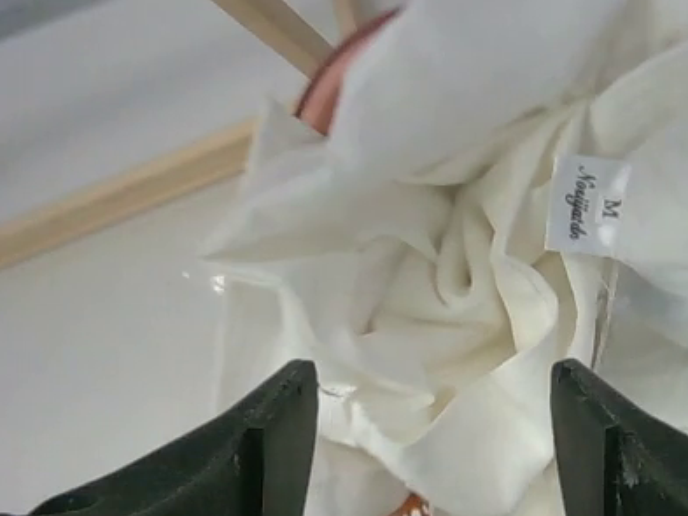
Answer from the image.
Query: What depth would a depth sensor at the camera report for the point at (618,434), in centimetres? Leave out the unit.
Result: 9.4
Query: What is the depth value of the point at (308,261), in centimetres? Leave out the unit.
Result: 24.8
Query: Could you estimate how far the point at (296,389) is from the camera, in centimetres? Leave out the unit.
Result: 12.7
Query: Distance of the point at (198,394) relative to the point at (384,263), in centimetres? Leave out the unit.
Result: 29.4
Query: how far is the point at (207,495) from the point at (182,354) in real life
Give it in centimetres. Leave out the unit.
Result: 45.4
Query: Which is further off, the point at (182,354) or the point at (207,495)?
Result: point at (182,354)
